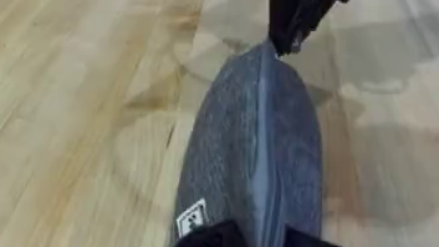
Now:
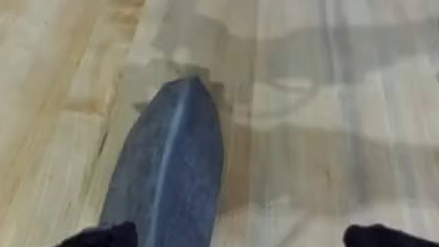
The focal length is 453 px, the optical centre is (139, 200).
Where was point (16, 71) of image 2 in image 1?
[71, 80]
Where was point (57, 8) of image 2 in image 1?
[111, 26]
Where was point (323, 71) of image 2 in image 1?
[418, 49]
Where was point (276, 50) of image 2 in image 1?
[356, 36]
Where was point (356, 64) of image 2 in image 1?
out of view
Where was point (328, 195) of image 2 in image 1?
out of view
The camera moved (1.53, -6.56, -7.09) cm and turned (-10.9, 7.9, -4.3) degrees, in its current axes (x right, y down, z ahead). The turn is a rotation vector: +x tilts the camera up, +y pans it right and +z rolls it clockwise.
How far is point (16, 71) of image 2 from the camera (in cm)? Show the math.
Same point in image 1: (71, 80)
Lens distortion: small
With the camera's turn undone = (71, 80) rotated by (10.9, -7.9, 4.3) degrees = (11, -32)
Shift in y = -32 - 71 = -103 px
Pixels from centre = -32 - 200 = -232 px
Depth = (focal length * move down - pixels from centre * move ahead) / shift = (453 * (-6.56) - (-232) * (-7.09)) / (-103) = (-2971.68 - 1644.88) / (-103) = -4616.56 / (-103) = 44.8 cm
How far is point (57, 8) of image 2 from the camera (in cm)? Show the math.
Same point in image 1: (111, 26)
Lens distortion: small
With the camera's turn undone = (111, 26) rotated by (10.9, -7.9, 4.3) degrees = (59, -91)
Shift in y = -91 - 8 = -99 px
Pixels from centre = -91 - 200 = -291 px
Depth = (focal length * move down - pixels from centre * move ahead) / shift = (453 * (-6.56) - (-291) * (-7.09)) / (-99) = (-2971.68 - 2063.19) / (-99) = -5034.87 / (-99) = 50.9 cm
